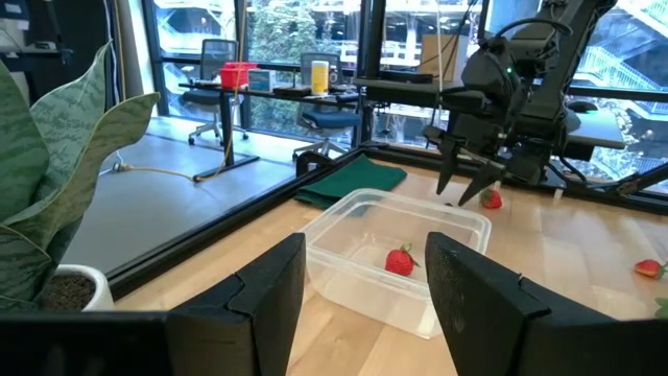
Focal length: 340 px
Question: I'm trying to aim at the red strawberry at pixel <400, 262> — tell me the sideways and up/down shift. I need it in millimeters. No need to be exact.
Answer: Right 60 millimeters, down 149 millimeters.

Question: In gripper-forward terms, how far away is the red strawberry at pixel <400, 262> from the tips in millimeters? No need to be exact.
Answer: Around 232 millimeters.

